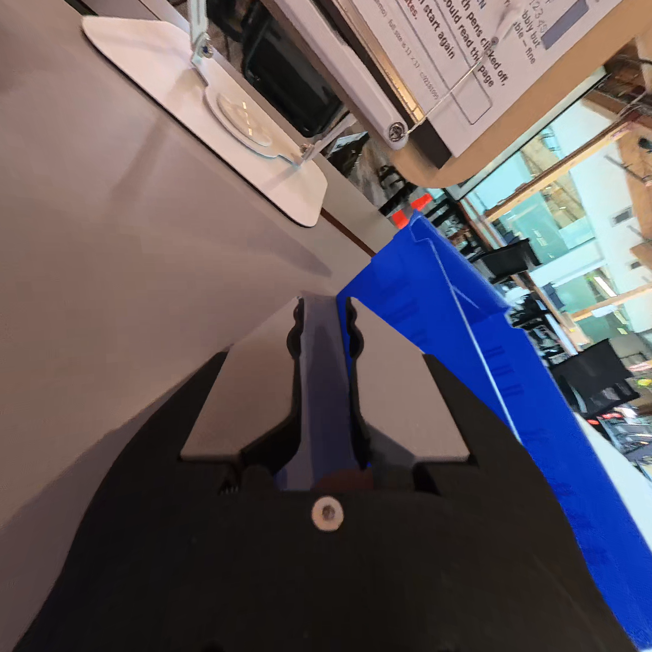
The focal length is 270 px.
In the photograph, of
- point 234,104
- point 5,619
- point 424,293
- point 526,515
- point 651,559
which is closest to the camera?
point 526,515

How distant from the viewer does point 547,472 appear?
258 millimetres

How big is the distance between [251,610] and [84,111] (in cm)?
25.7

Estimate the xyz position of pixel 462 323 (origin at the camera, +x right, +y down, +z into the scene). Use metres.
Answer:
(0.076, -0.001, 0.153)

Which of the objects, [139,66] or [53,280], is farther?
[139,66]

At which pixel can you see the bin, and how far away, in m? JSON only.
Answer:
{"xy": [441, 317], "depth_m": 0.164}

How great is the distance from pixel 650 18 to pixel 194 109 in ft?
1.083

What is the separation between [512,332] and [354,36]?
1.013 feet

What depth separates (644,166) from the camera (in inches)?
191.57

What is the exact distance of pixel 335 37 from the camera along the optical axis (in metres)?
0.172

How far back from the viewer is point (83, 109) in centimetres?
16.9

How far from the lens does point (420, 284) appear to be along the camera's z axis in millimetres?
184

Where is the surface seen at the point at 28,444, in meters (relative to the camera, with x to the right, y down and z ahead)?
(-0.100, 0.040, 0.092)

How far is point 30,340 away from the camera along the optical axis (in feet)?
0.342

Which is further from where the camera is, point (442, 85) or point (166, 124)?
point (166, 124)

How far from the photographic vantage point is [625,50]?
3.521 m

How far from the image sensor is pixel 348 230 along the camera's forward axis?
0.369 meters

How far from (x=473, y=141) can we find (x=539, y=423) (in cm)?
26.7
